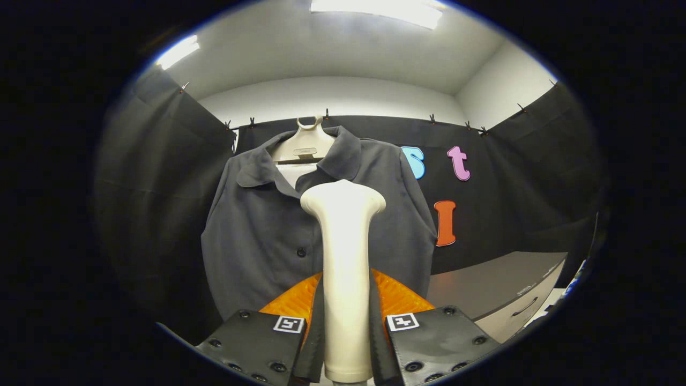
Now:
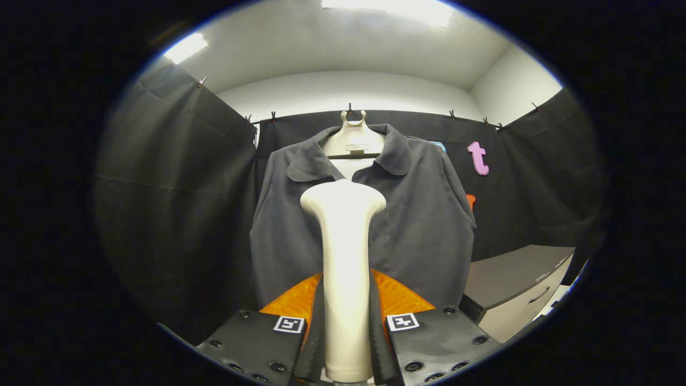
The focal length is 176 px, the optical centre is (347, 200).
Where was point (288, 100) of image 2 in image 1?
[269, 106]
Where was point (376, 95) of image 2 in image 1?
[356, 100]
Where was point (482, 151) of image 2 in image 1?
[463, 156]
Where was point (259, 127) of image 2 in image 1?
[238, 133]
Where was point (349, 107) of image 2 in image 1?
[326, 113]
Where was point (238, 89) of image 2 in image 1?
[222, 94]
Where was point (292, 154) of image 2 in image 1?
[245, 159]
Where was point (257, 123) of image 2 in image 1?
[236, 129]
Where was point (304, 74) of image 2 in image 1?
[288, 80]
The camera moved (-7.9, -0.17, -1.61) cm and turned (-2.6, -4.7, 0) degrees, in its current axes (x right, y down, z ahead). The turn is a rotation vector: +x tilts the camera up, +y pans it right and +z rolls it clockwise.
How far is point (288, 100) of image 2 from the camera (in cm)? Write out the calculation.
Match in image 1: (269, 106)
Lens distortion: too large to triangulate
Depth ≈ 173.4 cm
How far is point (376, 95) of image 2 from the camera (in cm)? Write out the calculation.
Match in image 1: (356, 100)
Lens distortion: too large to triangulate
Depth ≈ 173.6 cm
